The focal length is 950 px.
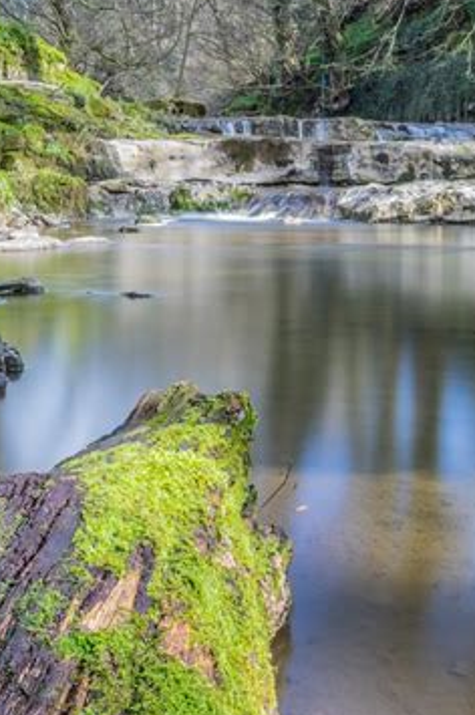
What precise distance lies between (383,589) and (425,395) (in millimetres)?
1913

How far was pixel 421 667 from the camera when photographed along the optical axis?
5.50 feet

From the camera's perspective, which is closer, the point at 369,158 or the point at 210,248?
the point at 210,248

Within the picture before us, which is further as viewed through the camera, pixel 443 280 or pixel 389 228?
pixel 389 228

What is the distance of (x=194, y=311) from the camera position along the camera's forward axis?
6182 millimetres

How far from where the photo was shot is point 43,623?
115 centimetres

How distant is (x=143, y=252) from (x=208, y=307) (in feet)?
12.6

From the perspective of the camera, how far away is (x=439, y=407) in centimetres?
366

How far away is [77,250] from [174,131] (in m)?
9.75

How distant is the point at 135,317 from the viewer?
19.6 feet

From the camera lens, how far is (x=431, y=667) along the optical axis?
5.50ft

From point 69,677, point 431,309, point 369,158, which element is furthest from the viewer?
point 369,158

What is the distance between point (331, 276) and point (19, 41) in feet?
38.2

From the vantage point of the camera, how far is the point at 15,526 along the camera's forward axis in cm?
132

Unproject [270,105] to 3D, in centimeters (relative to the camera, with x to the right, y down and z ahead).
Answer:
(97, -713, 2736)

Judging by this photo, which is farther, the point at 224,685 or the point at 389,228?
the point at 389,228

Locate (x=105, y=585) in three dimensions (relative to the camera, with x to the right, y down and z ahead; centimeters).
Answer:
(-17, 29, 123)

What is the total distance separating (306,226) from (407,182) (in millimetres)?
2849

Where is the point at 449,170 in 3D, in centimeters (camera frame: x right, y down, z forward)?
(366, -322, 1628)

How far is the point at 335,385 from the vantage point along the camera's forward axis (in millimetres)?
4051

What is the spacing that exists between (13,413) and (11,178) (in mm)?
9771

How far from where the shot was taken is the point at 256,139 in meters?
17.4

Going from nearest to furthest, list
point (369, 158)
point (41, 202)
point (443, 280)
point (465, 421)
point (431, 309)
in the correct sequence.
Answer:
point (465, 421) < point (431, 309) < point (443, 280) < point (41, 202) < point (369, 158)
